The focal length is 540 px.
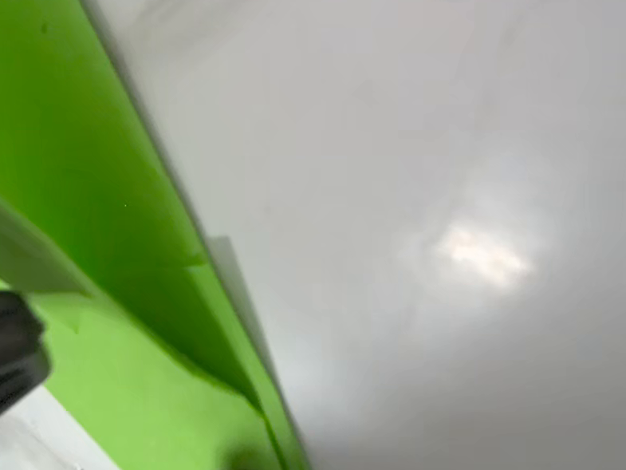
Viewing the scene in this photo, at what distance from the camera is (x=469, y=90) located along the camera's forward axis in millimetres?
49

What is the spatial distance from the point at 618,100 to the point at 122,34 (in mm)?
62

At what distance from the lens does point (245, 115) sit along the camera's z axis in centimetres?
6.5

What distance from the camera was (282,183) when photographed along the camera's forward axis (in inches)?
2.60

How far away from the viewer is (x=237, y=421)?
0.286ft

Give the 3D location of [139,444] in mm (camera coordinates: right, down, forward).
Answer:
(-39, 43, 116)

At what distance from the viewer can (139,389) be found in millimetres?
107

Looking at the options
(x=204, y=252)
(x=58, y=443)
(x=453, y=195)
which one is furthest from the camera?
(x=58, y=443)

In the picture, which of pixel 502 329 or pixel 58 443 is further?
pixel 58 443

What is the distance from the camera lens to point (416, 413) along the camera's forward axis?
0.067m

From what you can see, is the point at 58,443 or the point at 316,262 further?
the point at 58,443

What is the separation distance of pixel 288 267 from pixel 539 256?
31mm

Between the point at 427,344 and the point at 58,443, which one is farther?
the point at 58,443

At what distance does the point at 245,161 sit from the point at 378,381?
0.031 m

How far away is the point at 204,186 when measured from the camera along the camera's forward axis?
7.5cm

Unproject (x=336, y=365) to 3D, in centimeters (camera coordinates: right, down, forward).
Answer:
(0.2, 1.6, 7.3)

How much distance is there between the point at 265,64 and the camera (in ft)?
0.197

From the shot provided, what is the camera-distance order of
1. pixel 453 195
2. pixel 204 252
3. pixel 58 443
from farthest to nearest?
pixel 58 443
pixel 204 252
pixel 453 195

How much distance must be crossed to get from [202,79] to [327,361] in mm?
38

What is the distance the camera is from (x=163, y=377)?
0.320 feet

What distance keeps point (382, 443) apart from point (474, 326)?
0.023 metres

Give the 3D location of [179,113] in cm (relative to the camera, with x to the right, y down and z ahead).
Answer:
(-1.9, -1.6, 7.3)
